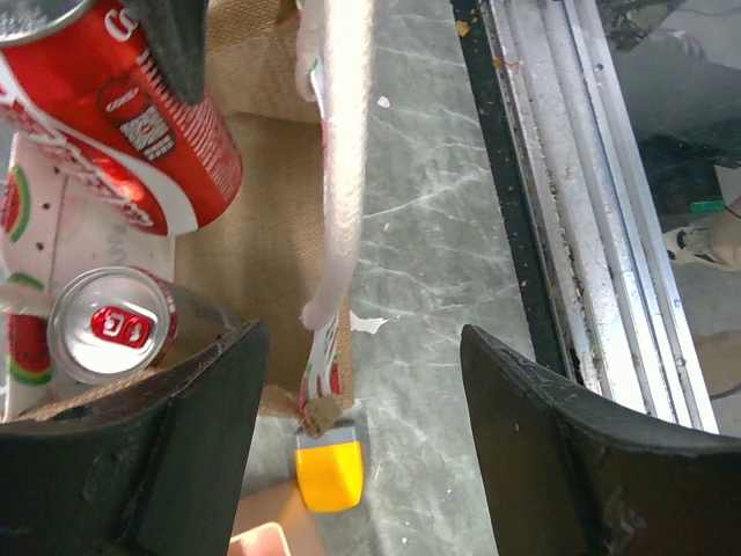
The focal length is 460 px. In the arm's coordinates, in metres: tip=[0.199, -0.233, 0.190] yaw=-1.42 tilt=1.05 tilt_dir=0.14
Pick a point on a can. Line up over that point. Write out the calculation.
Can: pixel (83, 89)
Spot straight below the gripper: (371, 353)
Offset right in the image ≈ -0.080 m
Offset up in the image ≈ 0.065 m
Image right, in the arm's axes = (cos(yaw), sin(yaw)) = (cos(-1.42), sin(-1.42)) = (0.150, -0.989)
Image up, in the arm's axes = (-sin(yaw), cos(yaw)) = (0.989, 0.150)
Move = offset right * image right + offset up * image up = -0.080 * (0.150, -0.989) + 0.065 * (0.989, 0.150) = (0.052, 0.089) m
Goal = tip + move = (0.199, -0.233) + (0.052, 0.089) = (0.251, -0.144) m
Distance to move = sqrt(0.052^2 + 0.089^2) = 0.103 m
Lined up before moving (within 0.02 m)? 0.103 >= 0.02, so no
